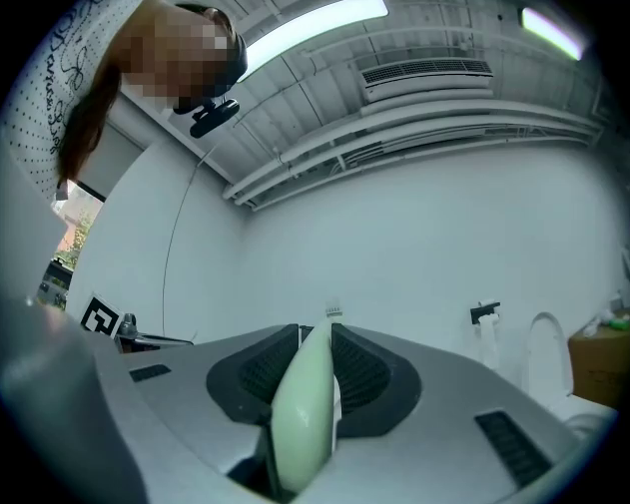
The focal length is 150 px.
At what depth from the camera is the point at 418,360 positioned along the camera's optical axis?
52 mm

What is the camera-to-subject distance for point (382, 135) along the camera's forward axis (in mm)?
1053

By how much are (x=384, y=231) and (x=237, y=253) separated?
168.0 cm

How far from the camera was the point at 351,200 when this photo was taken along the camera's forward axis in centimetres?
137.0

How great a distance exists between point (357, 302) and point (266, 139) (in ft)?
6.185

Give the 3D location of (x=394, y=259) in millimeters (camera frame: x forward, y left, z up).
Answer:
(989, -561, -57)

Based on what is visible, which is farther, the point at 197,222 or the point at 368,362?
the point at 197,222

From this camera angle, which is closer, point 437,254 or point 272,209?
point 437,254

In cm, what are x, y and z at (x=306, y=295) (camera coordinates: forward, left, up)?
(120.1, 7.3, -35.9)

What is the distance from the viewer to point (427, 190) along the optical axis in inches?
41.23

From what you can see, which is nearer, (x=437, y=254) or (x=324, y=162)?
(x=437, y=254)

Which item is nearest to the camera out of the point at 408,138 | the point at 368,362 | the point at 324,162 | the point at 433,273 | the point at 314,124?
the point at 368,362

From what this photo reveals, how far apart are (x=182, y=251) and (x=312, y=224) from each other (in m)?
1.316

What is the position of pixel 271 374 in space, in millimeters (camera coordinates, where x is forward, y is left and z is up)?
(73, 26, -73)

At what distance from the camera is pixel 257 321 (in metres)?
1.319

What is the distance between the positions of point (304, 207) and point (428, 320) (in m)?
1.513

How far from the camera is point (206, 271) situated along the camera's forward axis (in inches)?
53.98

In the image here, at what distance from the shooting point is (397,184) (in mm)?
1206

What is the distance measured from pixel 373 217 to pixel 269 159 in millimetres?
1437

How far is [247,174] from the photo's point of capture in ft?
5.992

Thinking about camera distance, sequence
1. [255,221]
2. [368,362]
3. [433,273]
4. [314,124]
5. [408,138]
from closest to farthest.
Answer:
[368,362] < [433,273] < [408,138] < [314,124] < [255,221]

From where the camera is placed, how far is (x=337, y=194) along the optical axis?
4.857 feet

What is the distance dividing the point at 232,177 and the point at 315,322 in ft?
6.219
